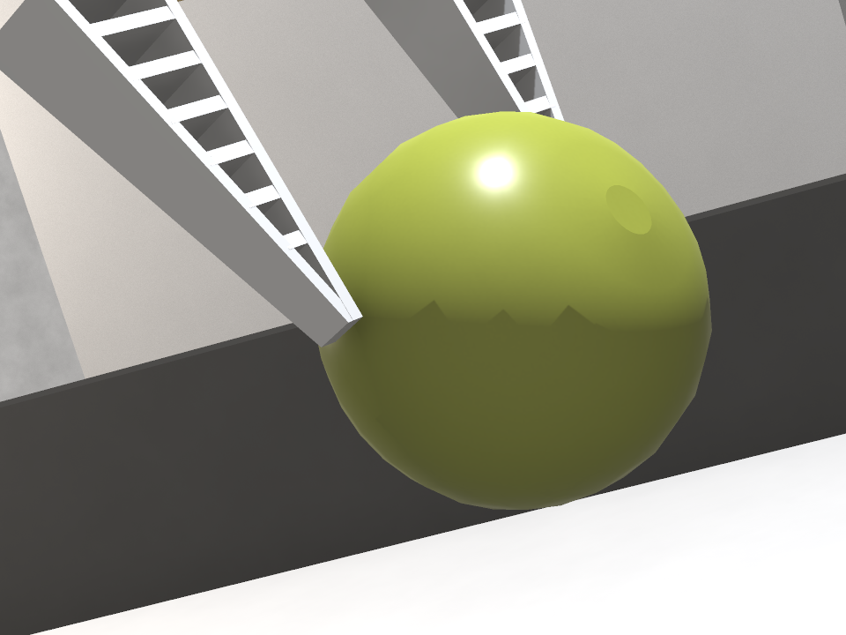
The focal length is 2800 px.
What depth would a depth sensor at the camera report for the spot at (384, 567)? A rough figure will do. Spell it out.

One hundred sixty-four centimetres

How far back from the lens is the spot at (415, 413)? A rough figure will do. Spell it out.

Fifty-five centimetres

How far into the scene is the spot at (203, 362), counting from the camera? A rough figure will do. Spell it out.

One hundred sixty-eight centimetres

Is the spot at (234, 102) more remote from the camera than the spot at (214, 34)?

No

